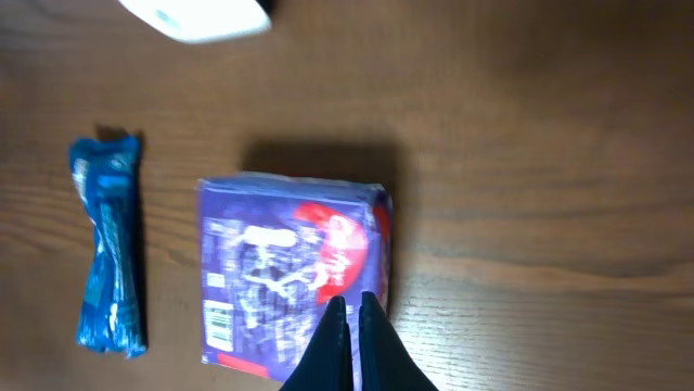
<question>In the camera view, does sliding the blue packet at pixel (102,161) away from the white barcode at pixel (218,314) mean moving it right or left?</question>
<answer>Left.</answer>
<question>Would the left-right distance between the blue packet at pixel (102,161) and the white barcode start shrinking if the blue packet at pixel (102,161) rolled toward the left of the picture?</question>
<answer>No.</answer>
